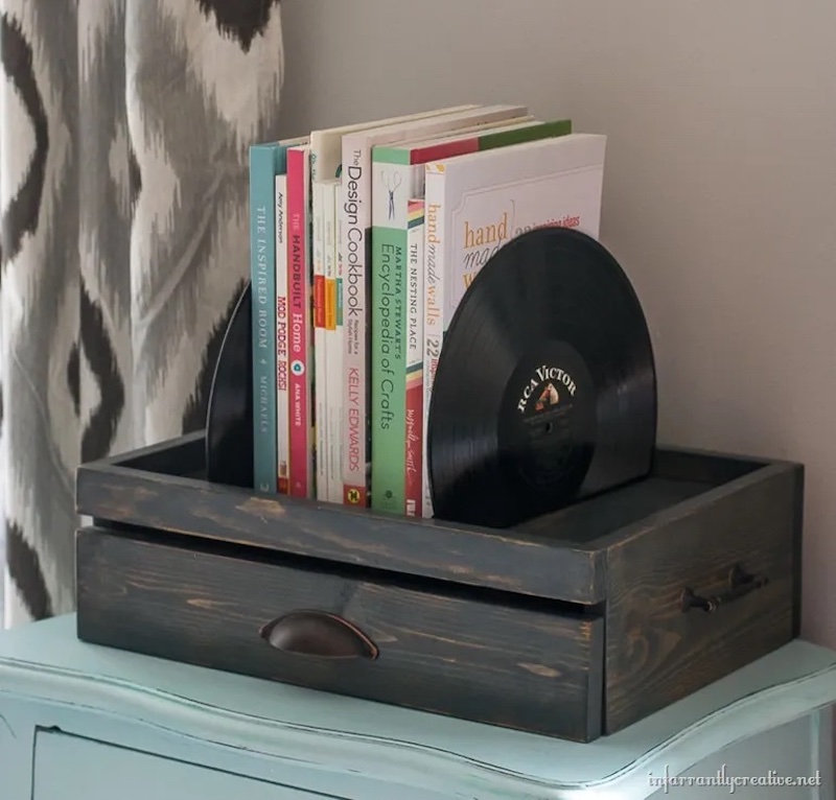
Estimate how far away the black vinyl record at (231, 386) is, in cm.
208.5
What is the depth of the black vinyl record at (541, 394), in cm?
203.9
